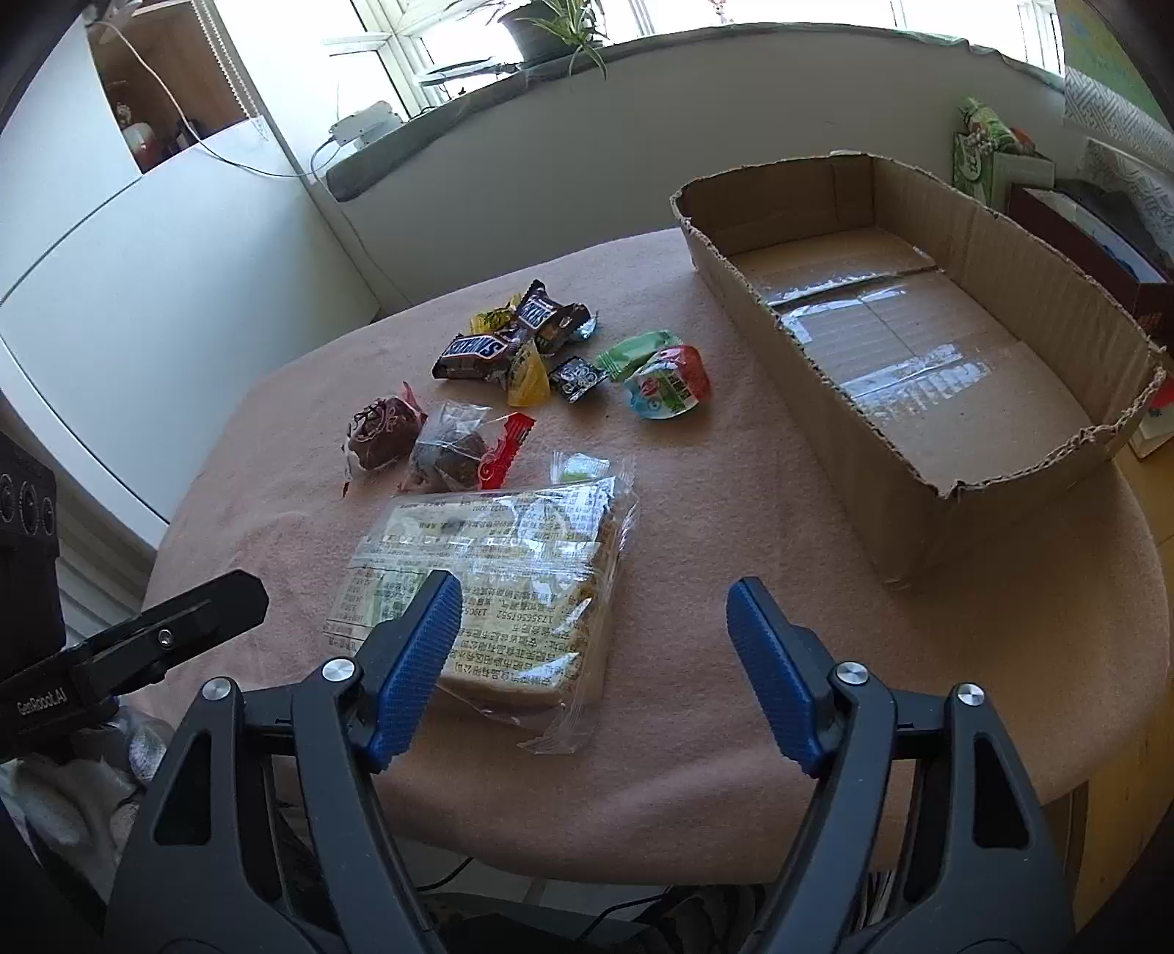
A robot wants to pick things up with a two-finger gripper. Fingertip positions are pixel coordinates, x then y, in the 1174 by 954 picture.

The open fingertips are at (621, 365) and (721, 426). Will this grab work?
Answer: No

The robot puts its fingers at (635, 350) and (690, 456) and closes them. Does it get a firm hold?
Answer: Yes

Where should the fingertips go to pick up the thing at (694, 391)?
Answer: [[650, 350], [686, 445]]

